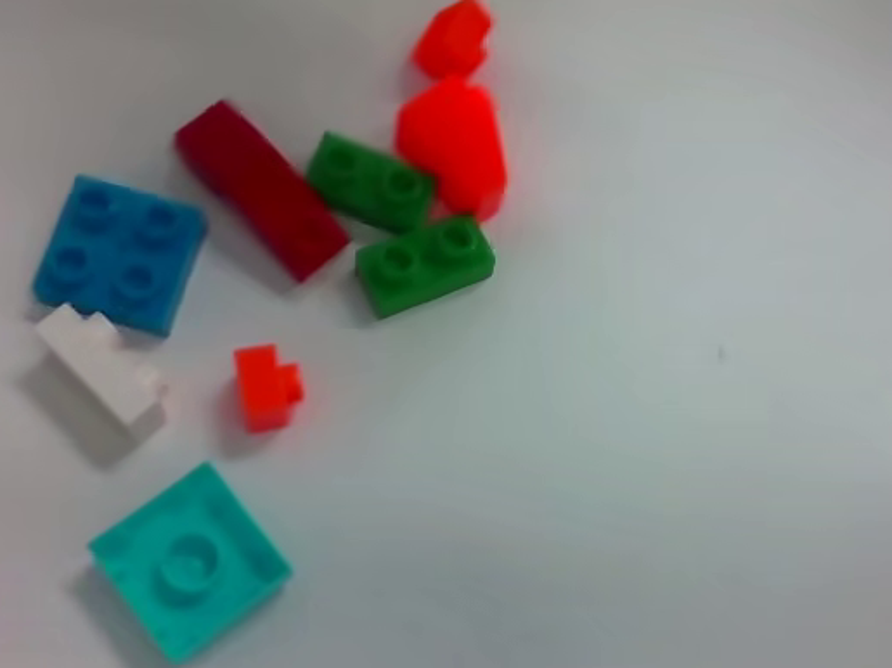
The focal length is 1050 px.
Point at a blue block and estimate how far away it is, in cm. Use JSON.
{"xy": [120, 255], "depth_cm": 25.2}
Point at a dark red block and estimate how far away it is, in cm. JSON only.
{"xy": [220, 146], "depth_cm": 25.9}
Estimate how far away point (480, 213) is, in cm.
26.6
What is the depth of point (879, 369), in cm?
26.8
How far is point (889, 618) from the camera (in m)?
0.25
